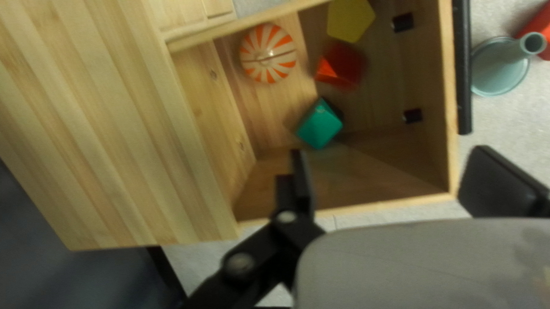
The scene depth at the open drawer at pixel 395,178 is 244 millimeters.
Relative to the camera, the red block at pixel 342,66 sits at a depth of 303 millimeters.
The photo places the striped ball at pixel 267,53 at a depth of 282 millimeters.
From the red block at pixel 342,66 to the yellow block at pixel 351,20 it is 44 millimeters.
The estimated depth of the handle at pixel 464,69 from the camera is 232 millimeters.
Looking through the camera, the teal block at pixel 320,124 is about 319 millimeters away.
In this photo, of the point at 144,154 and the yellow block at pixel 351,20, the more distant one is the yellow block at pixel 351,20.
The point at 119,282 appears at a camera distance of 567 millimeters.
